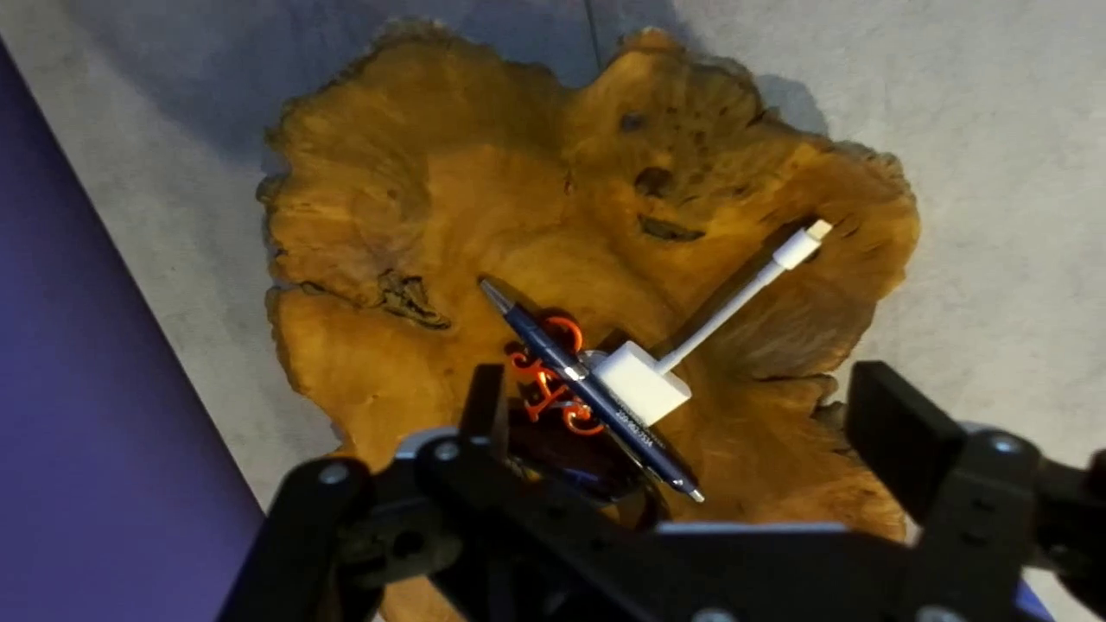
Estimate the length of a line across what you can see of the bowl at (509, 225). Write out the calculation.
Real size ~ 21.8 cm
Edge pixels: (267, 239), (889, 294)
Size in the image = sqrt((889 - 267)**2 + (294 - 239)**2) = 624 px
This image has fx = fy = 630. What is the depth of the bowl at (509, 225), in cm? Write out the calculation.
Distance from the camera = focal length * real size / size in the image = 630 * 21.8 / 624 = 22.0 cm
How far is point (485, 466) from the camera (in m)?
0.110
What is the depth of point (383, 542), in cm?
11.1
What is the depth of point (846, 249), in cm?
21.7
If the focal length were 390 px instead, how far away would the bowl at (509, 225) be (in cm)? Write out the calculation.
Distance from the camera = focal length * real size / size in the image = 390 * 21.8 / 624 = 13.6 cm
